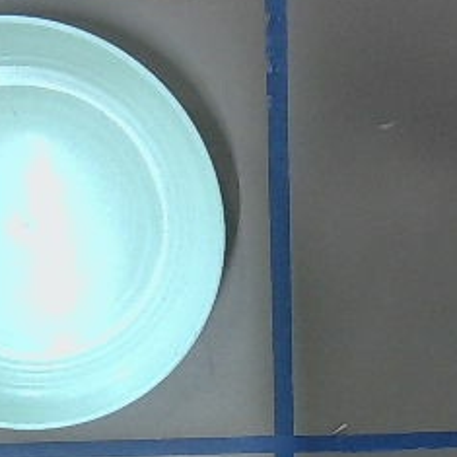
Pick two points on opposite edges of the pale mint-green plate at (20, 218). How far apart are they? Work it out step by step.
True size ≈ 19.6 cm
Opposite edges: (17, 18), (17, 426)
Apparent size = 426 - 18 = 408 px
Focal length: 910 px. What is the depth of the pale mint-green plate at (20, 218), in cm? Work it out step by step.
Depth = focal length * true size / apparent size = 910 * 19.6 / 408 = 43.7 cm
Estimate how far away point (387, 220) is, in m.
0.441
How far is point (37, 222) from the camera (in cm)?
44.4
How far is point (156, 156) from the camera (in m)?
0.425
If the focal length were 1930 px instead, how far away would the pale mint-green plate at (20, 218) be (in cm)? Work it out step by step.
Depth = focal length * true size / apparent size = 1930 * 19.6 / 408 = 92.7 cm
